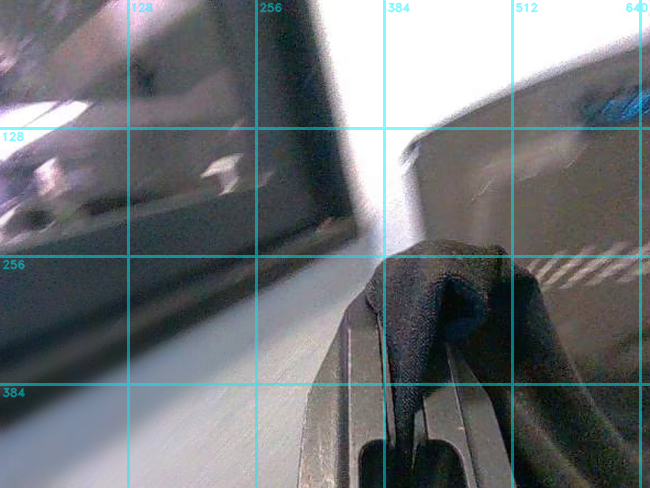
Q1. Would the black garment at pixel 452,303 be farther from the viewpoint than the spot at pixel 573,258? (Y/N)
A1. N

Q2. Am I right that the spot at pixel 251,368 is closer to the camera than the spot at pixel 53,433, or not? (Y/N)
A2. N

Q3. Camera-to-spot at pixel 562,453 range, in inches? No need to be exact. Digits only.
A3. 3

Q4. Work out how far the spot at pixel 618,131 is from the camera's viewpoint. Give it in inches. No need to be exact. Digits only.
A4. 12

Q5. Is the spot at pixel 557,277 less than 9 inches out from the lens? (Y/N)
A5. N

